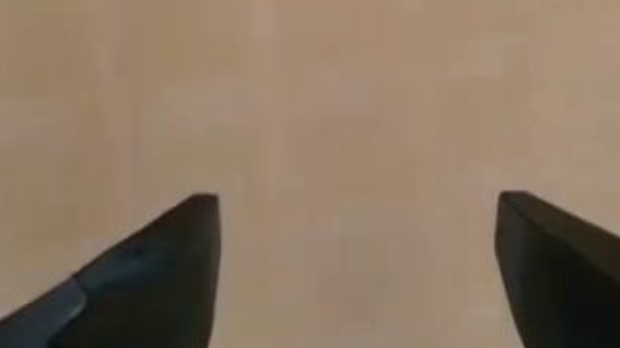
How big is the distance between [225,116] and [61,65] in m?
0.036

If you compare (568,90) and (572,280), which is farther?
(568,90)

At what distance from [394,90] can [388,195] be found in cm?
2.5

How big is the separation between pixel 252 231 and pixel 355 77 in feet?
0.140

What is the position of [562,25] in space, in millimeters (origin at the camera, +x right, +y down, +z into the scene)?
(64, -38, 164)

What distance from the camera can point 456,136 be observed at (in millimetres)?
161

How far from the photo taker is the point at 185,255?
81 millimetres

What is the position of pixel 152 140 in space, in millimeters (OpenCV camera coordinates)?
(-34, -7, 144)

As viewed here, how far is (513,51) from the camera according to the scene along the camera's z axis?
16.2 centimetres

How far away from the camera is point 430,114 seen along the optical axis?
6.24 inches

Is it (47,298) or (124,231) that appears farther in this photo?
(124,231)

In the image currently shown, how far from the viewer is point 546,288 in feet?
0.301

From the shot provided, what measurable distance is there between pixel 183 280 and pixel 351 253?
0.269ft

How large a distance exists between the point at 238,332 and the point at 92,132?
0.056m

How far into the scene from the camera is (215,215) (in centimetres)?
10.3

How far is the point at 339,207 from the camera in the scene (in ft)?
0.511

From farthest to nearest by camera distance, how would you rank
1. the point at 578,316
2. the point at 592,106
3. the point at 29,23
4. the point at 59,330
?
the point at 592,106, the point at 29,23, the point at 578,316, the point at 59,330

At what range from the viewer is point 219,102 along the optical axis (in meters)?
0.146

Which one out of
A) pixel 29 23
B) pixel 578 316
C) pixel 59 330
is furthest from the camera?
pixel 29 23

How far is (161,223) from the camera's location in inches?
3.57

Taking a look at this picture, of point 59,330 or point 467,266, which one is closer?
point 59,330

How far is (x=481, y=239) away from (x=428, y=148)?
2.7 cm

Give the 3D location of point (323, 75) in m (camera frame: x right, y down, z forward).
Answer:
(0.003, -0.023, 0.151)
